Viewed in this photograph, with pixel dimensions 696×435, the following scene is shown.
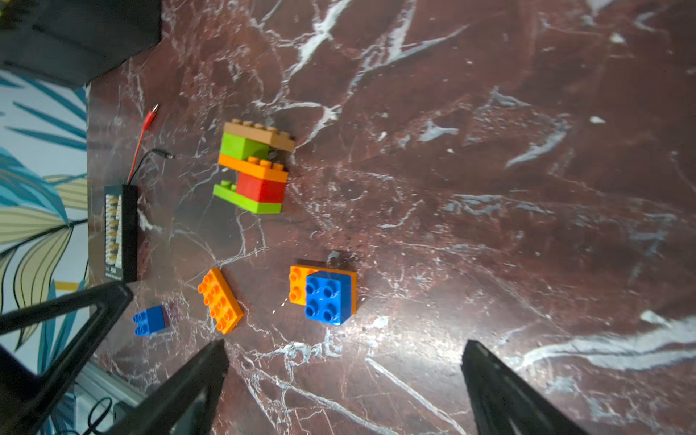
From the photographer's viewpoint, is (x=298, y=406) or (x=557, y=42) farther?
(x=298, y=406)

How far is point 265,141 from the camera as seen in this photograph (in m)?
0.21

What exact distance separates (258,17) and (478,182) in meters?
0.27

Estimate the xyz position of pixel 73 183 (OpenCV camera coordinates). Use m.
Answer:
(-0.568, -0.058, 0.515)

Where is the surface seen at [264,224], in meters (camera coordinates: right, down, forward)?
(-0.081, 0.011, 0.256)

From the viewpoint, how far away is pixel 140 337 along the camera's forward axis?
38.3 centimetres

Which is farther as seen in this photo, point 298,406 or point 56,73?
point 56,73

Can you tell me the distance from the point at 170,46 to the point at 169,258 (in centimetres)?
27.4

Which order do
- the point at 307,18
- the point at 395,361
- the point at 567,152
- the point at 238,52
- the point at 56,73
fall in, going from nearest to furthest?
the point at 567,152, the point at 395,361, the point at 307,18, the point at 238,52, the point at 56,73

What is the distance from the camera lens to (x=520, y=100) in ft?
0.50

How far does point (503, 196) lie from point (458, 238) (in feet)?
0.12

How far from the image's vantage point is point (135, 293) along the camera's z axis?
0.39 meters

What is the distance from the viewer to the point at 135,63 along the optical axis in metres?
0.39

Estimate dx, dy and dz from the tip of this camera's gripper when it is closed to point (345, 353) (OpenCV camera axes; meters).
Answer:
(0.002, 0.062, 0.116)

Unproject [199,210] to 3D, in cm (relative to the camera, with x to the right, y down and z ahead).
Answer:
(-18.0, -0.3, 30.9)

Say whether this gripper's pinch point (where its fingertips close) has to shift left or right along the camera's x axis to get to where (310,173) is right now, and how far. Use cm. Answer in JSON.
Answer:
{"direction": "left", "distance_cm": 3.0}

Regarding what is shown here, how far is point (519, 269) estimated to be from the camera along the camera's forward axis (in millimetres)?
153

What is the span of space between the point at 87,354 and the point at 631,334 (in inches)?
11.84

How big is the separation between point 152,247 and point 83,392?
0.39 metres

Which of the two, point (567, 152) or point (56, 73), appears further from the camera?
point (56, 73)

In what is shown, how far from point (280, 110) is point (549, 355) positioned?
0.27 meters

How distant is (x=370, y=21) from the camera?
0.653ft

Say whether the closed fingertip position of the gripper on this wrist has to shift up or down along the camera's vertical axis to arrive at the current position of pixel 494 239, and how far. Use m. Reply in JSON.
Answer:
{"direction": "up", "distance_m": 0.035}

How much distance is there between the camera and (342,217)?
0.21m

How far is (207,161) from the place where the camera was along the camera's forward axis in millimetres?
301

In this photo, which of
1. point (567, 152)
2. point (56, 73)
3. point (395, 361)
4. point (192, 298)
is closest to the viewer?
point (567, 152)

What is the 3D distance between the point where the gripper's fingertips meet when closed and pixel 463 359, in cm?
4.7
